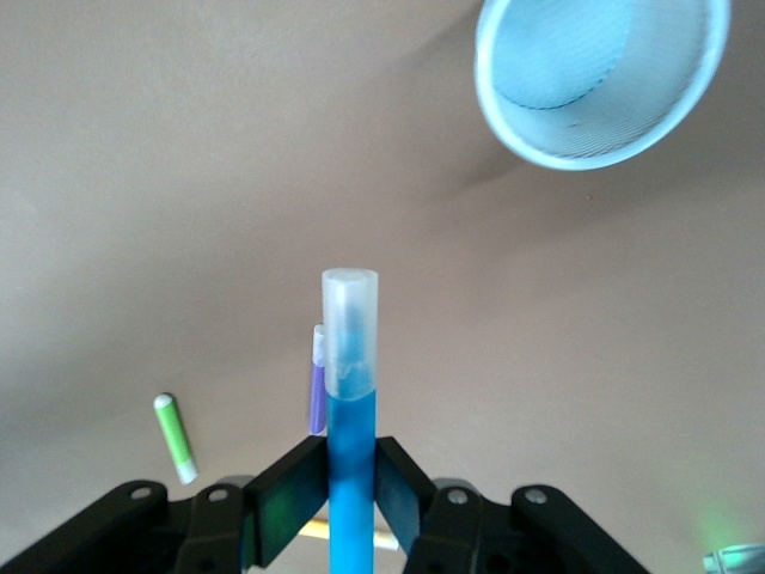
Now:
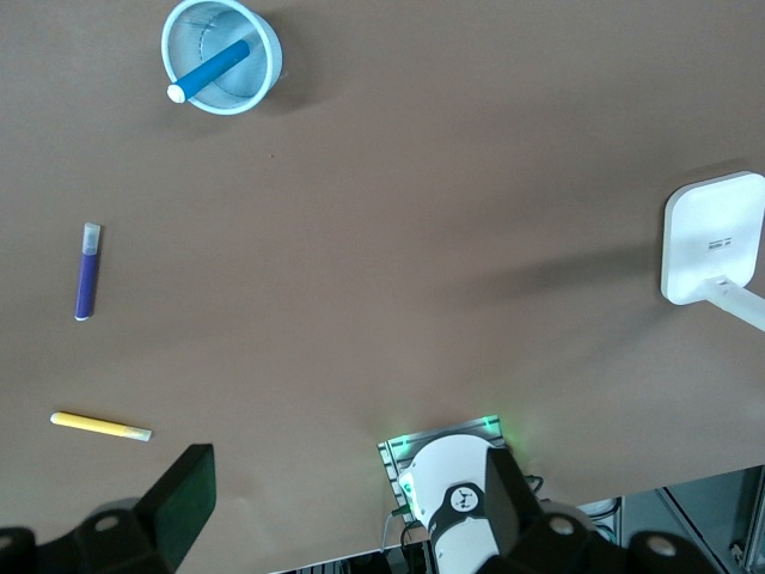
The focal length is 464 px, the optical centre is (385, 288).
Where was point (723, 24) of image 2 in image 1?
out of view
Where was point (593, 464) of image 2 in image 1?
out of view
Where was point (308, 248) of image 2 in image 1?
[637, 324]
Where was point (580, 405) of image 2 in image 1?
out of view
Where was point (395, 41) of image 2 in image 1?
out of view
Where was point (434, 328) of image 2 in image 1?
out of view
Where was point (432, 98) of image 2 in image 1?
out of view
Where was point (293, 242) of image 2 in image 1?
[612, 318]
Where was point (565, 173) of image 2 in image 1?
out of view
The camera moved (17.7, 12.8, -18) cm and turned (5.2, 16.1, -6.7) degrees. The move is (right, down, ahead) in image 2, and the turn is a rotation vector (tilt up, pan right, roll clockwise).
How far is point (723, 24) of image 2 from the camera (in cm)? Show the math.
Match in image 1: out of view, so can't triangulate
Depth ≈ 48.7 cm
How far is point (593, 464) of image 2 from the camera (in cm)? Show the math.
Match in image 1: out of view, so can't triangulate
Depth ≈ 79.1 cm
